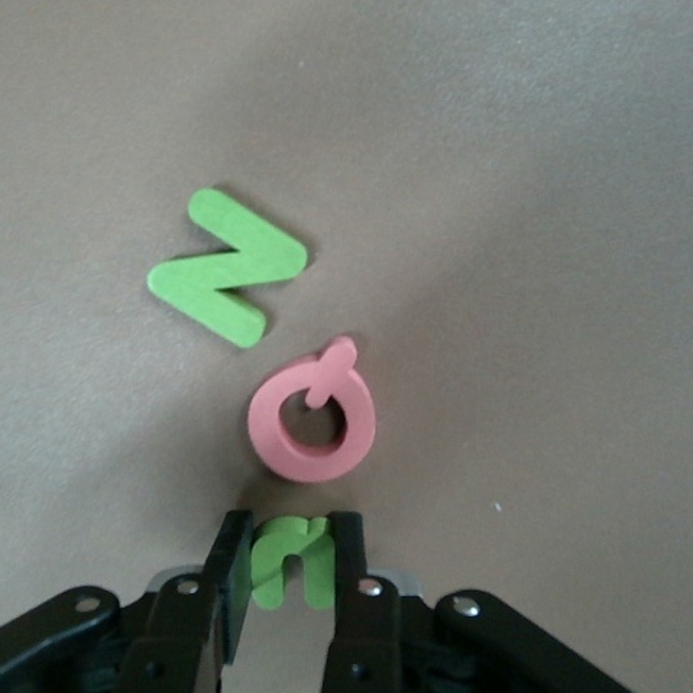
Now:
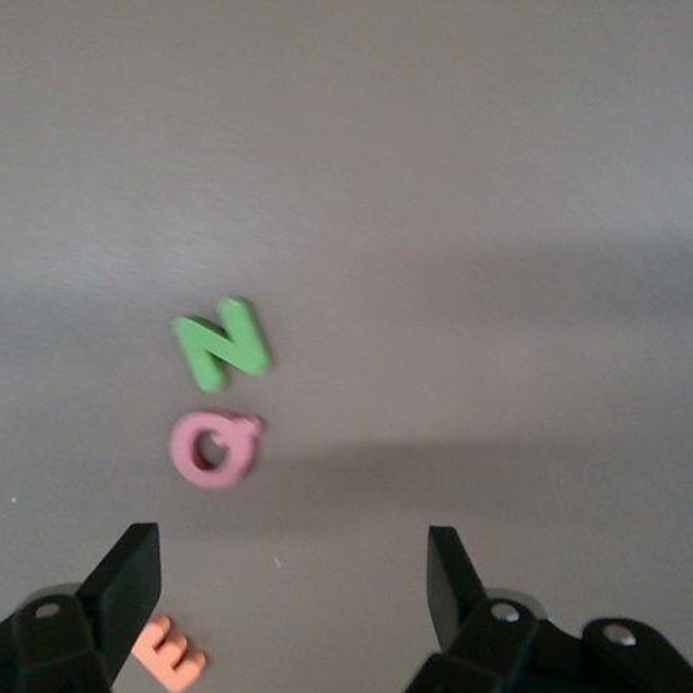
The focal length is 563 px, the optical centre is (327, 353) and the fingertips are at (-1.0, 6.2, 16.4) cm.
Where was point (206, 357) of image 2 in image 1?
[221, 297]
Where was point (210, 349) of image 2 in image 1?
[218, 283]
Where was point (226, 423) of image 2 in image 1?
[309, 368]
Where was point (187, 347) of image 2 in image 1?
[188, 304]
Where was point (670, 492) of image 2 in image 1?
out of view
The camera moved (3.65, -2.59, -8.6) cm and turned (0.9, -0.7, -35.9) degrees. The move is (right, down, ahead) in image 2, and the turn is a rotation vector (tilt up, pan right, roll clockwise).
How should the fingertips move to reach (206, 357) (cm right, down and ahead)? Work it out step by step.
Same point in image 1: (221, 297)
Lens distortion: small
Corrected for the turn = (221, 297) rotated by (-0.9, 0.7, 35.9) degrees = (278, 256)
Parallax in y = 256 - 357 = -101 px
Pixels from centre = 256 - 353 = -97 px
Depth = (focal length × move down - pixels from centre × move ahead) / parallax = (563 × (-2.59) - (-97) × (-8.6)) / (-101) = (-1458.17 - 834.2) / (-101) = -2292.37 / (-101) = 22.7 cm
Right of the camera = (x - centre x) × depth / focal length = (206 - 327) × 22.7 / 563 = -4.9 cm
Down from the camera = (y - centre y) × depth / focal length = (357 - 353) × 22.7 / 563 = 0.2 cm
From the fingertips = (right, down, depth) - fingertips = (-4.9, 0.2, 22.7) - (-1.0, 6.2, 16.4) = (-3.9, -6.0, 6.3) cm
Between the fingers? no
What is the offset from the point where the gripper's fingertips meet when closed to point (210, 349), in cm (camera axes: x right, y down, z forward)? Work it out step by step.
Same point in image 1: (218, 283)
Lens distortion: small
Corrected for the turn = (218, 283) rotated by (-0.9, 0.7, 35.9) degrees = (284, 243)
Parallax in y = 243 - 349 = -106 px
Pixels from centre = 243 - 353 = -110 px
Depth = (focal length × move down - pixels from centre × move ahead) / parallax = (563 × (-2.59) - (-110) × (-8.6)) / (-106) = (-1458.17 - 946) / (-106) = -2404.17 / (-106) = 22.7 cm
Right of the camera = (x - centre x) × depth / focal length = (210 - 327) × 22.7 / 563 = -4.7 cm
Down from the camera = (y - centre y) × depth / focal length = (349 - 353) × 22.7 / 563 = -0.2 cm
From the fingertips = (right, down, depth) - fingertips = (-4.7, -0.2, 22.7) - (-1.0, 6.2, 16.4) = (-3.7, -6.4, 6.3) cm
Between the fingers? no
